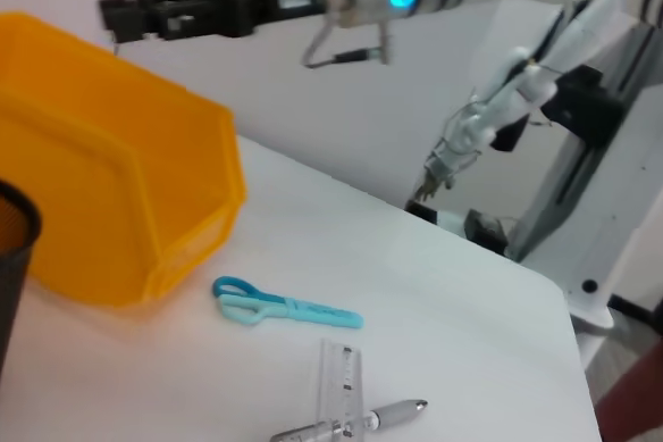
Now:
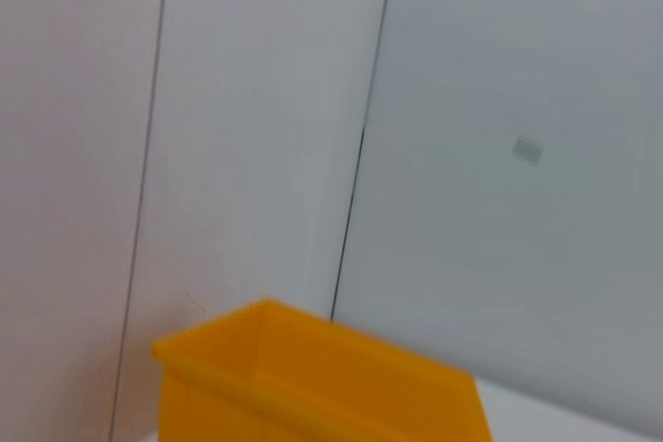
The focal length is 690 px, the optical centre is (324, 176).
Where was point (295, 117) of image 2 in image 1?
out of view
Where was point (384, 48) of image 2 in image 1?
out of view
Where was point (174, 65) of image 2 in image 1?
out of view
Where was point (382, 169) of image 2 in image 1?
out of view
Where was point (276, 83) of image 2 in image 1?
out of view
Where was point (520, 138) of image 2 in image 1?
out of view
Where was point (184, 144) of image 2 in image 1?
out of view
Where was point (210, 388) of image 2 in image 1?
out of view
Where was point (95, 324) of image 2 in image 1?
out of view
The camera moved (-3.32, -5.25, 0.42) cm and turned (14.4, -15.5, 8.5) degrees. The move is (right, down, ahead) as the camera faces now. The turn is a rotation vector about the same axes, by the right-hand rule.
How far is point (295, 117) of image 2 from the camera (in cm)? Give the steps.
Match in image 1: out of view, so can't triangulate
Depth ≈ 68.6 cm
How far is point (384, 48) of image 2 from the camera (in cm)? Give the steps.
Match in image 1: out of view, so can't triangulate
Depth ≈ 83.0 cm
